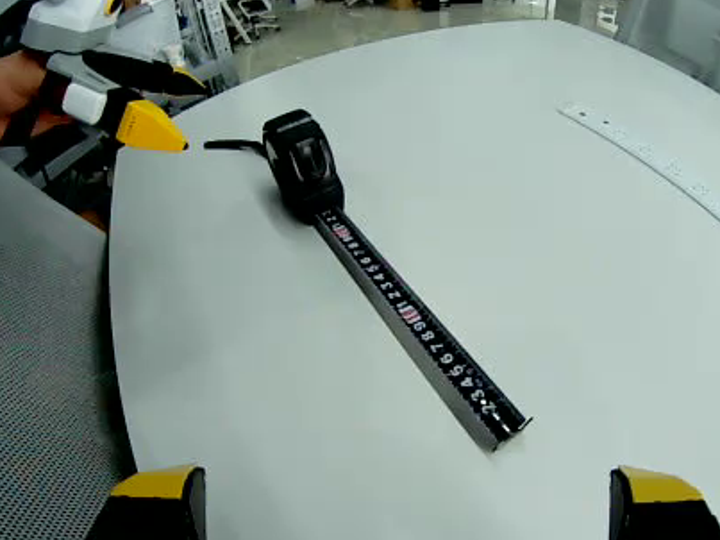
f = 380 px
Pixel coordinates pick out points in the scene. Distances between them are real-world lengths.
<question>How far is it from the spot at pixel column 549, row 194 over to the spot at pixel column 343, row 24? Round it. Don't use digits.</question>
<answer>Four hundred sixty-eight centimetres</answer>
<question>For this image, determine the depth of the spot at pixel column 549, row 194. Round it. Don't use digits.</question>
<answer>Thirty-two centimetres</answer>
<question>Tell me how far it is between the spot at pixel column 418, row 367 and the spot at pixel column 270, row 317. Round it. Don't use digits.</question>
<answer>Eleven centimetres</answer>
